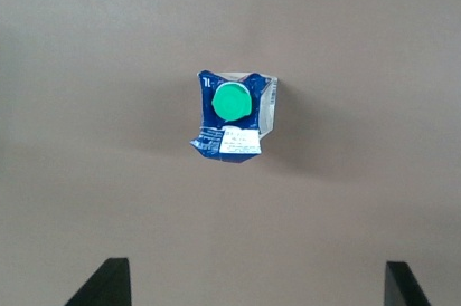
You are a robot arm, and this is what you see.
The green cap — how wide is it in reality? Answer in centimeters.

My estimate is 3.4cm.

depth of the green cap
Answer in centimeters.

Looks like 37.7cm.

